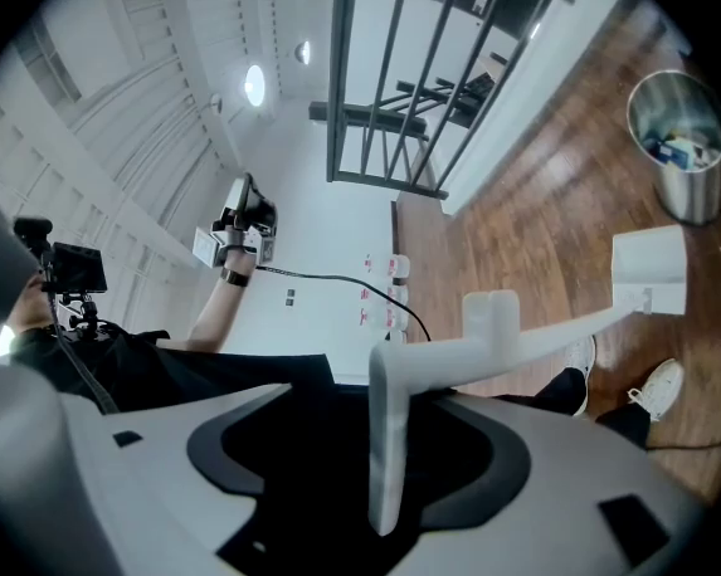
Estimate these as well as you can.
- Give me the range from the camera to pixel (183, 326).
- 1.78 m
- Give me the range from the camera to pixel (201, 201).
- 2.19 m
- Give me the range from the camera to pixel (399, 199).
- 2.76 m
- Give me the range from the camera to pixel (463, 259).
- 1.21 m
